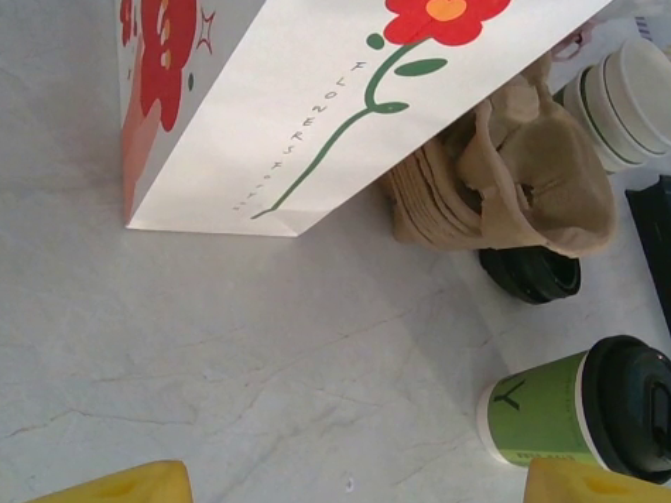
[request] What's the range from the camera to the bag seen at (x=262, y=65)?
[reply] 7.7 in
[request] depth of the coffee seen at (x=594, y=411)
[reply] 12.0 in
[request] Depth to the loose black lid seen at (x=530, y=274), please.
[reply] 16.3 in
